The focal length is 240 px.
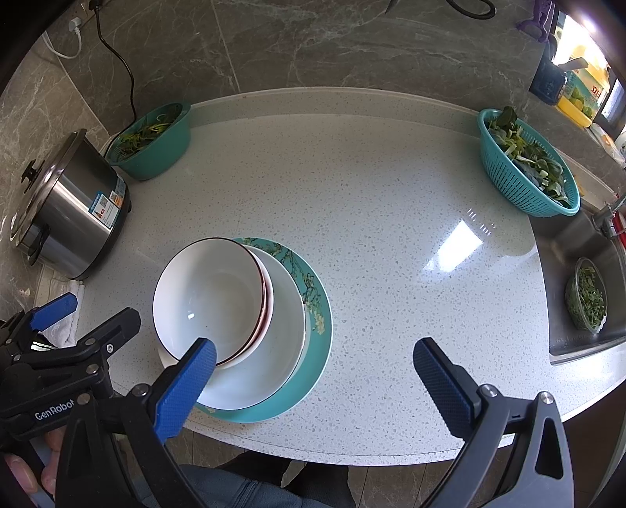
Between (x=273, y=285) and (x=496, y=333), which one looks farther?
(x=496, y=333)

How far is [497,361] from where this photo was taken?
0.771 feet

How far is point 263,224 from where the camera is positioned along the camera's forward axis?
1.085 ft

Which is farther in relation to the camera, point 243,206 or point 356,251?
point 243,206

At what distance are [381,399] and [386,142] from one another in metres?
0.413

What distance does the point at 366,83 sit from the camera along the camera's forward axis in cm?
34.7

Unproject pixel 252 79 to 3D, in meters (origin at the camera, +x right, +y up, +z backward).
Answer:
(-0.121, 0.385, -0.352)

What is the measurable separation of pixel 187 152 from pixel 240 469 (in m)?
0.710

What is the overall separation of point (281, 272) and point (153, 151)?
1.221ft

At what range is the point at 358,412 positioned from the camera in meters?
0.234

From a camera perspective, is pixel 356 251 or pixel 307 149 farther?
pixel 307 149

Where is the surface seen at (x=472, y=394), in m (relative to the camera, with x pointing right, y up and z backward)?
(0.055, -0.042, -0.062)

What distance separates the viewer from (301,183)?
0.353 metres

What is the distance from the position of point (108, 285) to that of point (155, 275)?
0.426 ft

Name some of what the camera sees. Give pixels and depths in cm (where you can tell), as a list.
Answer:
- stacked dishes [250, 313]: 21.5 cm
- teal colander [528, 168]
- sink [587, 273]
- teal plate [319, 344]: 22.7 cm

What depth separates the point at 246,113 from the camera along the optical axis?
42.4 centimetres

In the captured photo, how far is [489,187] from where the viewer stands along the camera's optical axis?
333mm

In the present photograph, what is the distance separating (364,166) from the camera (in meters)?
0.359
